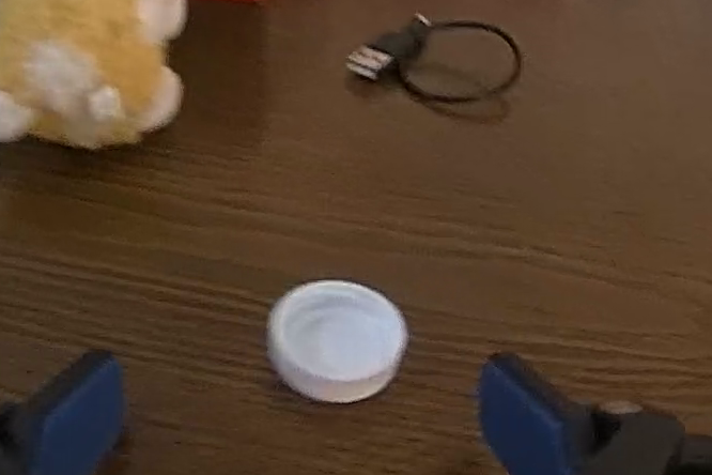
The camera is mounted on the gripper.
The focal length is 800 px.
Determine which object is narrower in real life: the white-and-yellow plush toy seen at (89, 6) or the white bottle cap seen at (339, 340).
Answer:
The white bottle cap
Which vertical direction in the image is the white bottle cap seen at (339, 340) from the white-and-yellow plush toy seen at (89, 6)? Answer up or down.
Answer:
Down
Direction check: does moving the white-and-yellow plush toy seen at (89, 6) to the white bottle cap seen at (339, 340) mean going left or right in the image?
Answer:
Right
